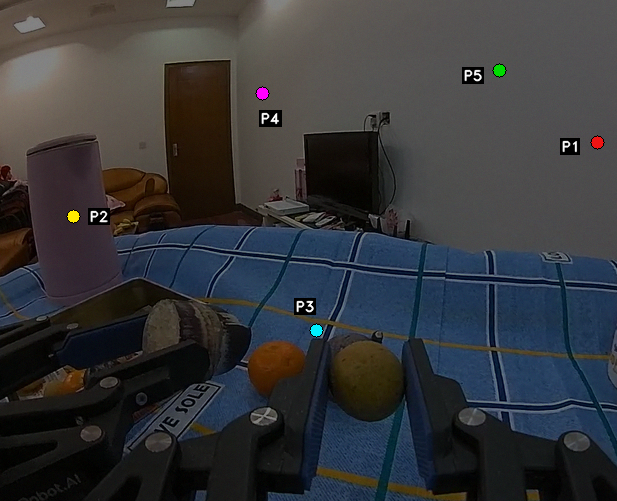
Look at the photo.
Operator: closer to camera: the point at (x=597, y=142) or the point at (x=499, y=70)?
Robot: The point at (x=597, y=142)
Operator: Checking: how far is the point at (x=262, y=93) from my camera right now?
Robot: 337.1 cm
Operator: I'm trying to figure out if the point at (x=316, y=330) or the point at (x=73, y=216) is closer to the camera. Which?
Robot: The point at (x=316, y=330)
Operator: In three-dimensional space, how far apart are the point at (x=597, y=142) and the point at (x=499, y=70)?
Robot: 50.0 cm
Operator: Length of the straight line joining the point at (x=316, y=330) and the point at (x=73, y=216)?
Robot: 36.6 cm
